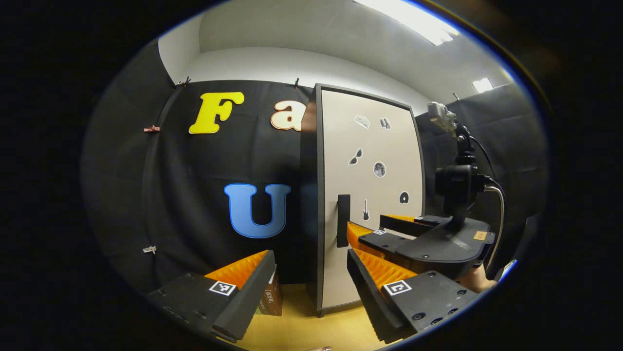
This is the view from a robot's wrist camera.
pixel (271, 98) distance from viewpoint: 790 mm
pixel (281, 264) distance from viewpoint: 717 mm
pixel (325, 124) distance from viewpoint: 383 mm
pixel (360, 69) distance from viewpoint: 1394 mm
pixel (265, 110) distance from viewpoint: 768 mm
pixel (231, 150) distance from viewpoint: 690 mm
